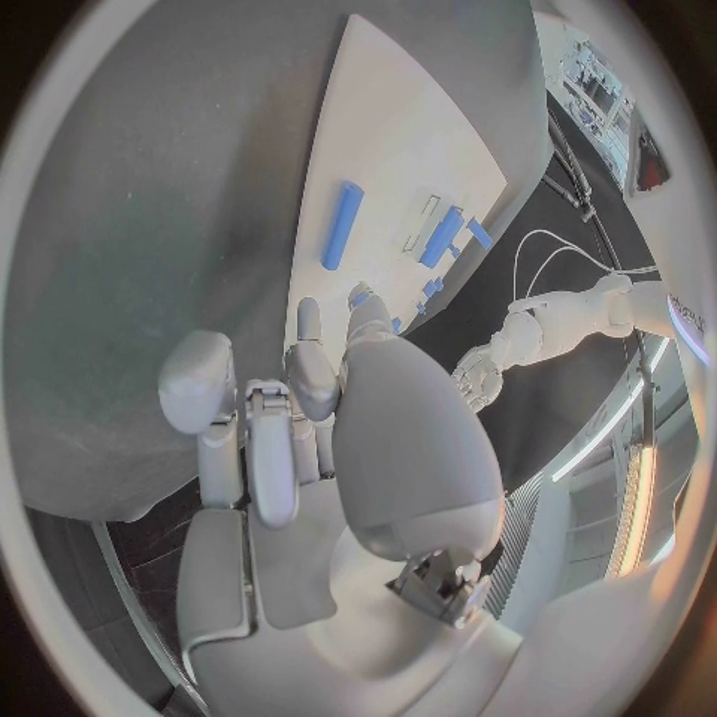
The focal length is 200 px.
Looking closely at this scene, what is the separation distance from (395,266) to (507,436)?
44.84 inches

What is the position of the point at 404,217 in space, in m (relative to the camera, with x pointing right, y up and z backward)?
(0.050, 0.106, -0.170)

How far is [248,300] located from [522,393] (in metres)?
1.196

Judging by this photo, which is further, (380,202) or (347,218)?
(380,202)

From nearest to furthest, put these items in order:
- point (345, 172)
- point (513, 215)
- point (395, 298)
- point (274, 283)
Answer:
point (345, 172) < point (274, 283) < point (395, 298) < point (513, 215)

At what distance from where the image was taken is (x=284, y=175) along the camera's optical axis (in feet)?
0.280

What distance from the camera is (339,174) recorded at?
0.328 ft

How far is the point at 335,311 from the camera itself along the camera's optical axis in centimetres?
22.5

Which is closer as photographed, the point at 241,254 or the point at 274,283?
the point at 241,254

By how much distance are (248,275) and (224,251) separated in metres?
0.025

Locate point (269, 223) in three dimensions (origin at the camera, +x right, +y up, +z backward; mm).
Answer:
(-47, 62, -101)

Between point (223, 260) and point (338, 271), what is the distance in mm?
99

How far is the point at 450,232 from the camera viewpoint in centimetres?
18.3

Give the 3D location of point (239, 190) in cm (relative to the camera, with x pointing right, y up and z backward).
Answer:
(-5.3, 6.4, -7.5)

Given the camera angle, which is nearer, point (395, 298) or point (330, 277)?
point (330, 277)

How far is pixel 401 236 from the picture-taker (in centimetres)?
18.6

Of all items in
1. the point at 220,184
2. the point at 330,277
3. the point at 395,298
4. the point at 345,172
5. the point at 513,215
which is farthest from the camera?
the point at 513,215

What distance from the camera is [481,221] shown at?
1.013ft

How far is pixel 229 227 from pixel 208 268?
0.073 feet

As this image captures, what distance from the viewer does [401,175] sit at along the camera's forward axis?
12.8cm

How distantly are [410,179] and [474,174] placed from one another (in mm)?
125

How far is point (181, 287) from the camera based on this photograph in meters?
0.085

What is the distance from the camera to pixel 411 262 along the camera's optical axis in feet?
0.831
